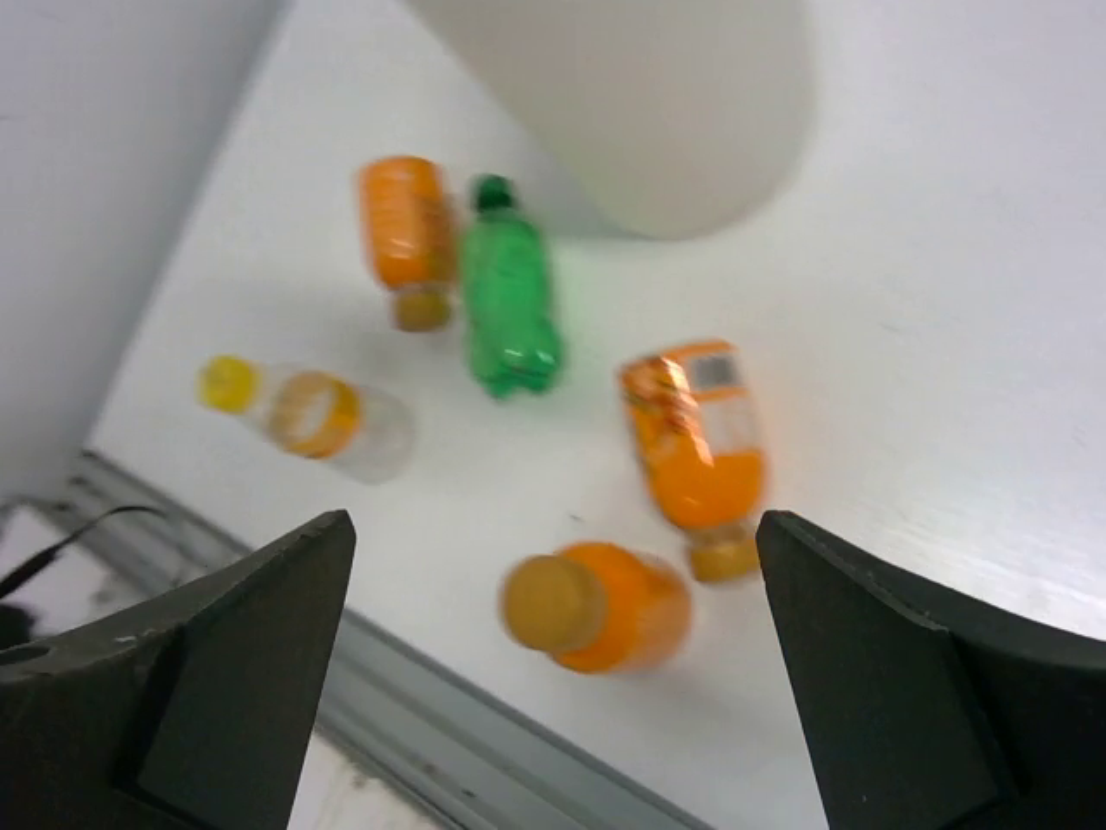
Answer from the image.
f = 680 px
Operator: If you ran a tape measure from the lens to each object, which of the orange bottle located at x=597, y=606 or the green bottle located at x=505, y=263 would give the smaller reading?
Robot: the orange bottle
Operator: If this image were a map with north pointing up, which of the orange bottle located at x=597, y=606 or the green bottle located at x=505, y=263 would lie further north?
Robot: the green bottle
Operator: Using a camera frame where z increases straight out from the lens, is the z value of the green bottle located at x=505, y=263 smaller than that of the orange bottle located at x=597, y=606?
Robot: no
